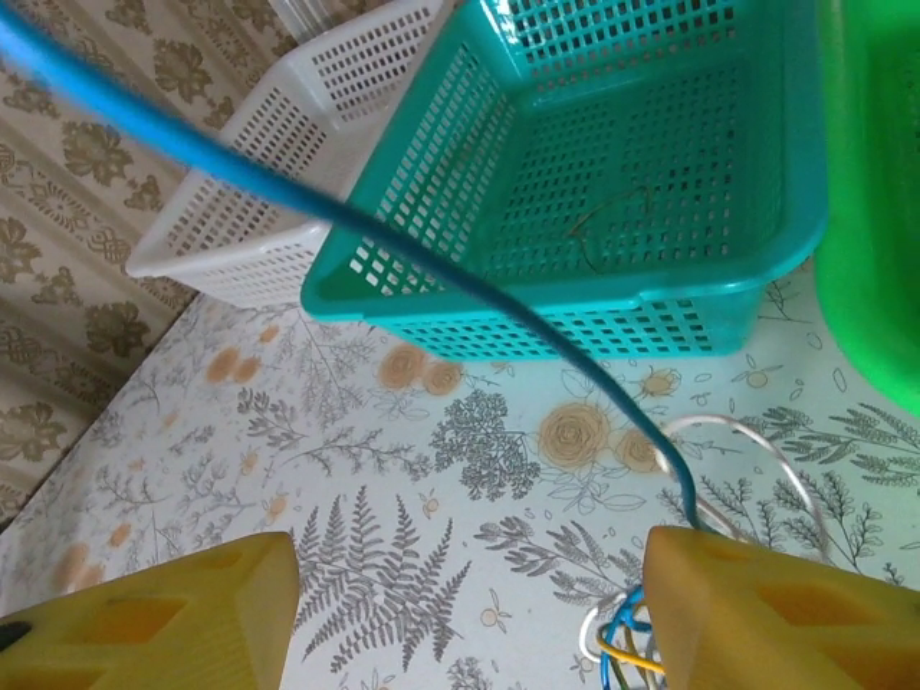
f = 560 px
As shown by the wrist cam, the gripper reaches the teal basket at (614, 158) in aim by moving up.
The floral table cover at (465, 506) appears at a camera distance of 317 millimetres.
Aligning the TCP with the teal basket at (614, 158) requires a shift to the right.
